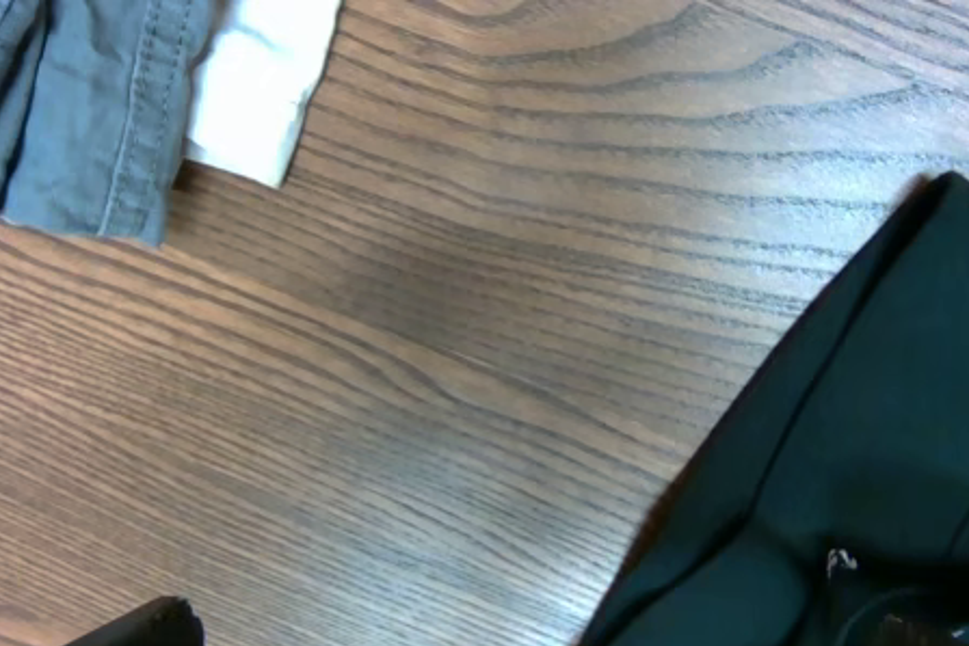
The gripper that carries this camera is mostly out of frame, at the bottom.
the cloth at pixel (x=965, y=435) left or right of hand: right
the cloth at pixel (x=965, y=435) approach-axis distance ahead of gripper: 108 millimeters
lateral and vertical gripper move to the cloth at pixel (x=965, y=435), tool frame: 126 millimeters to the right and 30 millimeters down
